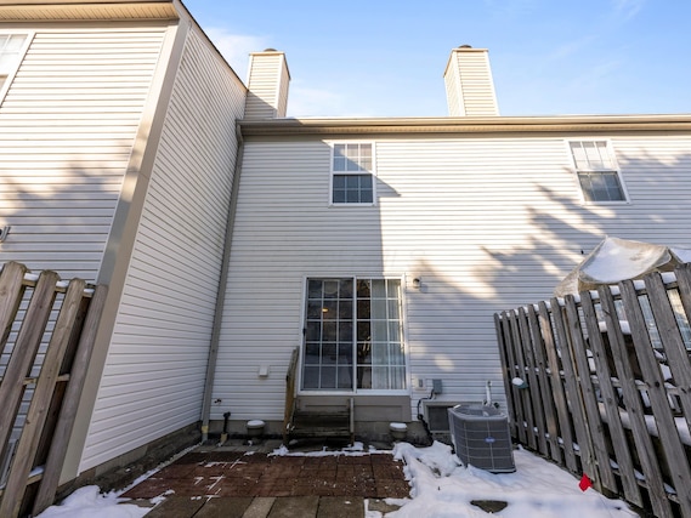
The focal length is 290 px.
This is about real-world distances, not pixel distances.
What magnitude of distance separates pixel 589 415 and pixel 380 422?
2.70m

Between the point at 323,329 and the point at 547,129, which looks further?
the point at 547,129

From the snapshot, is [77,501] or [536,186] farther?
[536,186]

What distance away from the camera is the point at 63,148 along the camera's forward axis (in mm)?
3692

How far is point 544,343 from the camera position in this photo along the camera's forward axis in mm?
3401

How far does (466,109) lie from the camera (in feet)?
21.4

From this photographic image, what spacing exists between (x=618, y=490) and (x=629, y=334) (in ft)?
4.38

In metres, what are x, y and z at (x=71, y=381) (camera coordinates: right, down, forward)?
(-2.40, 1.08, 2.55)

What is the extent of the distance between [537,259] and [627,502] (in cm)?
367

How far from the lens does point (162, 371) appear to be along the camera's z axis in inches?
148

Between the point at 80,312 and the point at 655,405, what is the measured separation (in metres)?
4.77

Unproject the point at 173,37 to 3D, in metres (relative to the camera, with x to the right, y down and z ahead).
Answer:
(-2.52, -3.26, 4.25)

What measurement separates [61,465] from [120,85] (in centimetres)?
446

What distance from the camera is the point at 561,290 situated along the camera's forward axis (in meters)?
4.04

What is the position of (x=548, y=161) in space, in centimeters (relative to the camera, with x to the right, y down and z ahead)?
(410, -196, 581)

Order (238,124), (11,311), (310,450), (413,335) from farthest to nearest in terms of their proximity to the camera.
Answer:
(238,124)
(413,335)
(310,450)
(11,311)

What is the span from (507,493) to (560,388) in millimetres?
1220

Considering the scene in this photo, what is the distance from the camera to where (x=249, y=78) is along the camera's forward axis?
6.98 metres

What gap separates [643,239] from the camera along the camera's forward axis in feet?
17.1

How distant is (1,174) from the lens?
3.58 metres

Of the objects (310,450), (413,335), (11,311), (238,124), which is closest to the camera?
(11,311)

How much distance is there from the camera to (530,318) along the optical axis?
3594 millimetres

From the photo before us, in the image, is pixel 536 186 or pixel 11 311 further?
pixel 536 186
